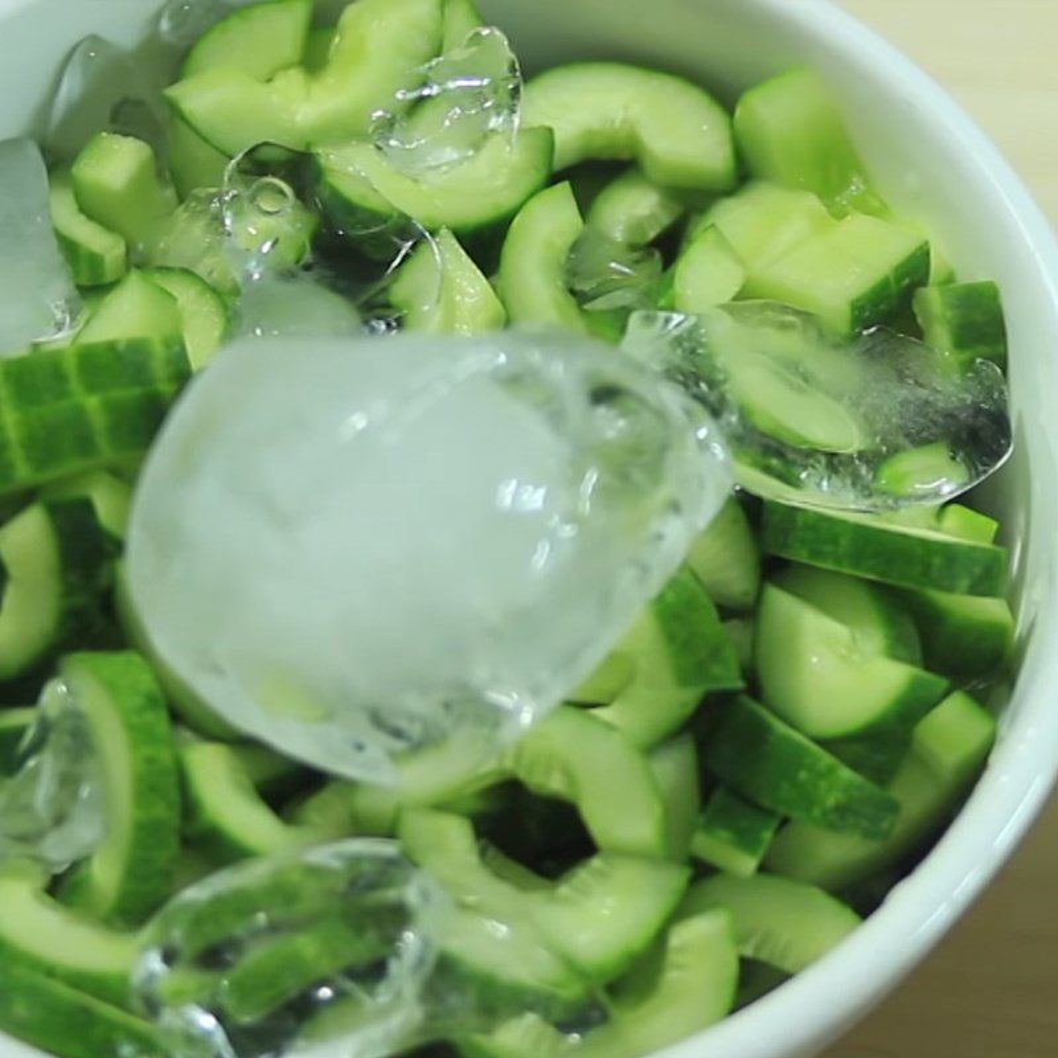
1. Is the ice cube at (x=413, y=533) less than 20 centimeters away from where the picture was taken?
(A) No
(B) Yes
A
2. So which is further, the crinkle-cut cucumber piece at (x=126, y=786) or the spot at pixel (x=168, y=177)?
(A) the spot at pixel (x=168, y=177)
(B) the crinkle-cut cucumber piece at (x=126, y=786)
A
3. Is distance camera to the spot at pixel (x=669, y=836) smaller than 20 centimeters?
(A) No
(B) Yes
A
